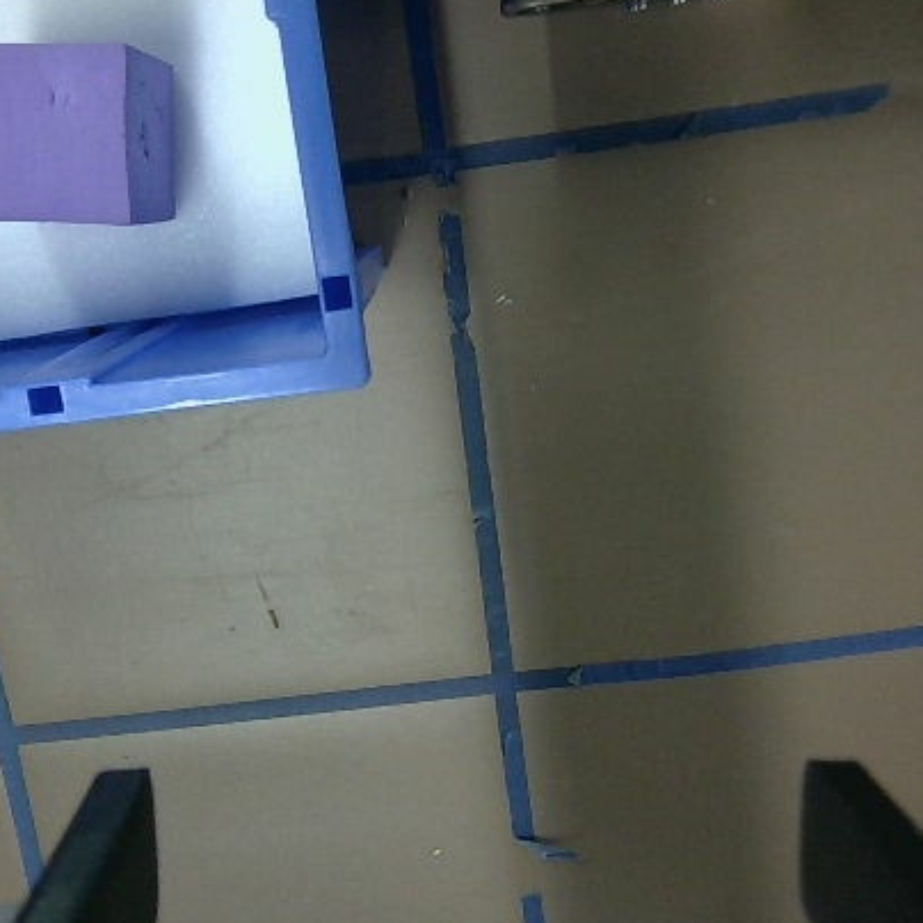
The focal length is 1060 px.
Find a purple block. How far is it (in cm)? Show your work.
Pixel: (65, 122)
Endpoints: (62, 44), (62, 220)
Size in the image = 220 - 44 = 176 px
Physical size ≈ 5.7 cm
Distance from the camera = focal length × physical size / size in the image = 1060 × 5.7 / 176 = 34.3 cm
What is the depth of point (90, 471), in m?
0.478
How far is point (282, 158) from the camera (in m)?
0.411
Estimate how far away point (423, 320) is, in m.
0.455
